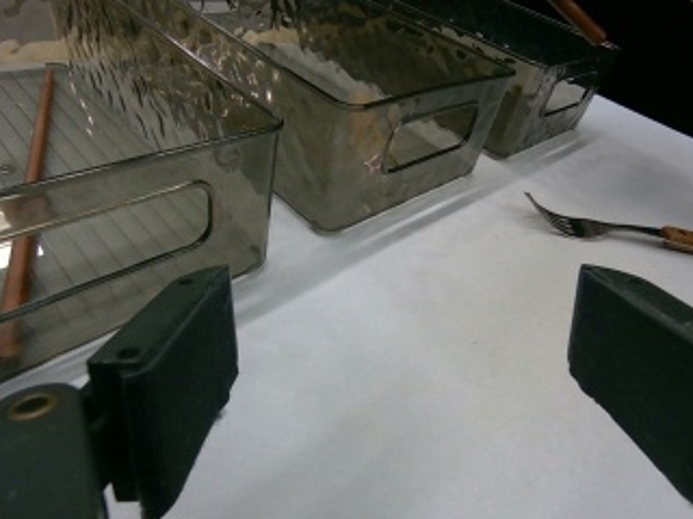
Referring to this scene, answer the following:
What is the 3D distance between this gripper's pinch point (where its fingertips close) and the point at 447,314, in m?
0.124

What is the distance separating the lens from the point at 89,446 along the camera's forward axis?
5.6 centimetres

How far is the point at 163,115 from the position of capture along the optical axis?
0.867 ft

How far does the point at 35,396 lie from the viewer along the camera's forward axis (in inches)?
2.52

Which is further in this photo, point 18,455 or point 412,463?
point 412,463

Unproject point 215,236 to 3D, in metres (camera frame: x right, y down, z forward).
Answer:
(-0.054, -0.009, 0.196)

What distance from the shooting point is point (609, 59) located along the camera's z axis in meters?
0.396

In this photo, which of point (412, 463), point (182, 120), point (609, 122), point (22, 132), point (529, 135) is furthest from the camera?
point (609, 122)

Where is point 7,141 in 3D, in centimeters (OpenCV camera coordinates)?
(-19.1, -6.7, 27.2)

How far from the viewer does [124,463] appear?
0.068 meters

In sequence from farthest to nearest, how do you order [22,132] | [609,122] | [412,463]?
[609,122] → [22,132] → [412,463]

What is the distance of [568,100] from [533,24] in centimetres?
11.3

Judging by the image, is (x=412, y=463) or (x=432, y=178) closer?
(x=412, y=463)

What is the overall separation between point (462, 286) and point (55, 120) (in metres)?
0.266

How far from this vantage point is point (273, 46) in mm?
458

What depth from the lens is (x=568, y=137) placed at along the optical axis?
42.8 cm

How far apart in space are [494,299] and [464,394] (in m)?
0.067

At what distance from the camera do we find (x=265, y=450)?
165 mm

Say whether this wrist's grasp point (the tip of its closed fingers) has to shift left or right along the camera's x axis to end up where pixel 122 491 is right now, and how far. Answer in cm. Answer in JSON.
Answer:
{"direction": "left", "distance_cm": 4.7}

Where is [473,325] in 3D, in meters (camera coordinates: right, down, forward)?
(0.062, 0.032, 0.228)

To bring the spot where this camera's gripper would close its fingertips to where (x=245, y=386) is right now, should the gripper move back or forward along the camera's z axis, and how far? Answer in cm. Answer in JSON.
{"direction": "forward", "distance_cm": 7.0}

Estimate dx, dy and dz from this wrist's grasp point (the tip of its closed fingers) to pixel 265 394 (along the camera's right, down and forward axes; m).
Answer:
(-0.045, 0.044, 0.069)

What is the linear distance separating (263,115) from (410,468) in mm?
149

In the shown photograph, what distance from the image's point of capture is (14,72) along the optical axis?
0.335 m

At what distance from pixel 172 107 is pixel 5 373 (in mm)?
151

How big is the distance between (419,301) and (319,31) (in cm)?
29.2

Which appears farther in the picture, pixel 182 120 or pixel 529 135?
pixel 529 135
